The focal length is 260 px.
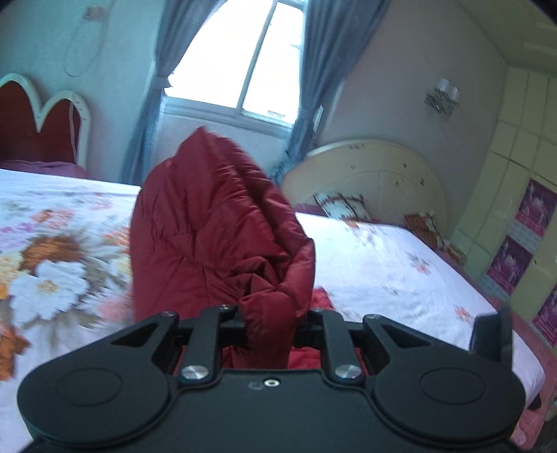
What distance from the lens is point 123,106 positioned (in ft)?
3.64

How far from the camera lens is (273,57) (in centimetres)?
125.1

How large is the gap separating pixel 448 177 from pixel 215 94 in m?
2.03

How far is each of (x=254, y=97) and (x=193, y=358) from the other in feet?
5.09

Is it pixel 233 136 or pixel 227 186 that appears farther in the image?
pixel 233 136

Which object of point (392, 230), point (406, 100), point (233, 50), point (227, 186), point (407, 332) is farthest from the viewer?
point (406, 100)

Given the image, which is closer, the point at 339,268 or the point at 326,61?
the point at 339,268

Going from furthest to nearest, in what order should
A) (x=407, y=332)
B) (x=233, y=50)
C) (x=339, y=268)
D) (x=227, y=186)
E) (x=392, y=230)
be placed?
(x=233, y=50), (x=392, y=230), (x=339, y=268), (x=227, y=186), (x=407, y=332)

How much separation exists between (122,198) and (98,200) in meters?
0.07

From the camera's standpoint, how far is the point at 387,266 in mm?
685

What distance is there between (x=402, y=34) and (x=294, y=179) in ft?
4.40

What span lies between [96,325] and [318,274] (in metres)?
0.44

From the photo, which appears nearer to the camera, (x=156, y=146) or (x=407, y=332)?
(x=407, y=332)

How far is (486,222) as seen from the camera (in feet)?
6.35

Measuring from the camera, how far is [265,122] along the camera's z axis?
56.39 inches

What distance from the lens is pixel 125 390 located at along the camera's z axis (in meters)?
0.05

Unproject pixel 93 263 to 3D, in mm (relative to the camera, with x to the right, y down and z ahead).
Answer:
(-298, 45, 358)

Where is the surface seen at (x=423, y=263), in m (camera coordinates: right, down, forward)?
(0.523, 0.092, 0.782)

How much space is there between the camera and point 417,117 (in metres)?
1.55

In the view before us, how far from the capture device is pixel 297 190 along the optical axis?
1588mm

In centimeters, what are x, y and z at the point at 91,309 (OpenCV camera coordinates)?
(-24.7, 10.0, 28.2)

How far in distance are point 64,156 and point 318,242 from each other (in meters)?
1.43

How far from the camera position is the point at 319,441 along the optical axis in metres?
0.04
